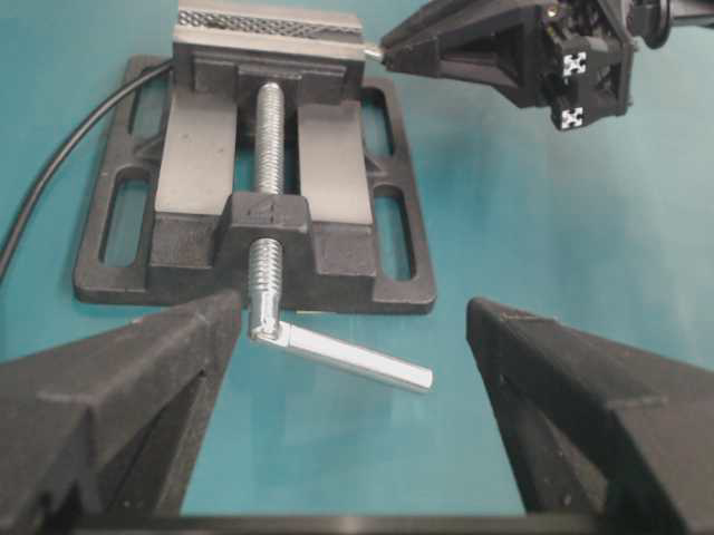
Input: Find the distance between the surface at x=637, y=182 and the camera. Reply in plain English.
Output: Looks like 0.449 metres.
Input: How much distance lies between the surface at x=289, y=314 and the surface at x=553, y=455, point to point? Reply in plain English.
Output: I'd say 0.217 metres.
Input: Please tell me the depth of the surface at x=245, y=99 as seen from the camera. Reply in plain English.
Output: I'd estimate 0.388 metres.
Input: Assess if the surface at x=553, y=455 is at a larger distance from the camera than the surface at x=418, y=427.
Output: no
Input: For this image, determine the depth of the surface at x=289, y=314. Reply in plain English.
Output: Around 0.337 metres.
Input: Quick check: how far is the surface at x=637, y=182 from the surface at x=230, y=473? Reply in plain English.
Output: Best guess: 0.315 metres.
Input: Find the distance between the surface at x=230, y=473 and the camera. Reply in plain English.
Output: Approximately 0.283 metres.
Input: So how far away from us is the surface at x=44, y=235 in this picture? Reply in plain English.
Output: It's about 0.347 metres away.
